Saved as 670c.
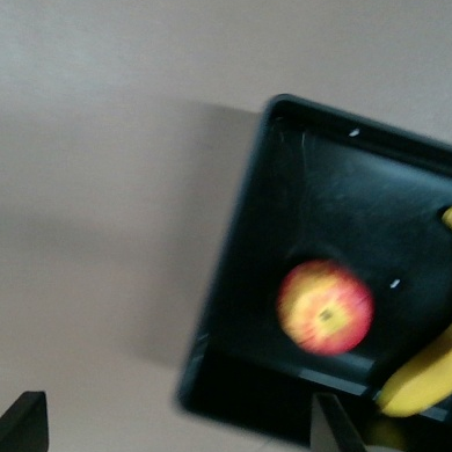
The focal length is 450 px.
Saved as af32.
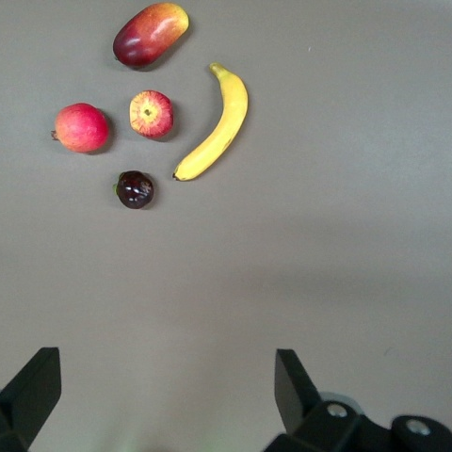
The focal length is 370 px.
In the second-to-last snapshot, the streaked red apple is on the right.
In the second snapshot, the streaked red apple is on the left.
